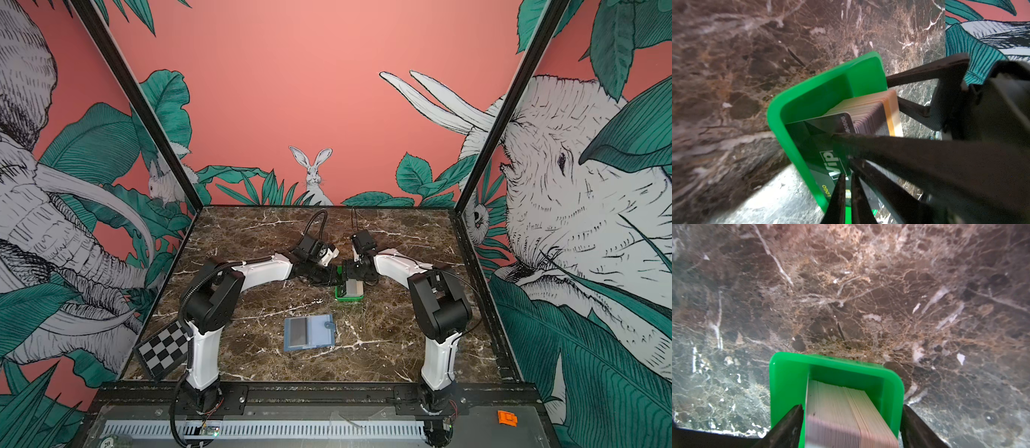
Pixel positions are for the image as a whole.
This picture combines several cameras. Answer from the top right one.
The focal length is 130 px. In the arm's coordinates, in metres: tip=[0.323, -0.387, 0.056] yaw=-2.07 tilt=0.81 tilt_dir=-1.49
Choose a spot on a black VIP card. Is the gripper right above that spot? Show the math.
Black VIP card: at (827, 161)
Where the gripper would land: (846, 180)
Gap right in the picture ≈ -0.008 m
Gap up in the picture ≈ 0.012 m
Picture right, in the arm's axes = (cos(yaw), sin(yaw)) = (cos(-2.07), sin(-2.07)) = (-0.479, -0.878)
Picture up, in the arm's axes = (-sin(yaw), cos(yaw)) = (0.878, -0.479)
Move = gap right * picture right + gap up * picture up = -0.008 * (-0.479, -0.878) + 0.012 * (0.878, -0.479) = (0.014, 0.001) m
Target = tip + move = (0.323, -0.387) + (0.014, 0.001) = (0.337, -0.386) m
Distance to move = sqrt(0.014^2 + 0.001^2) = 0.014 m
Lined up (within 0.02 m)? 0.014 < 0.02, so yes
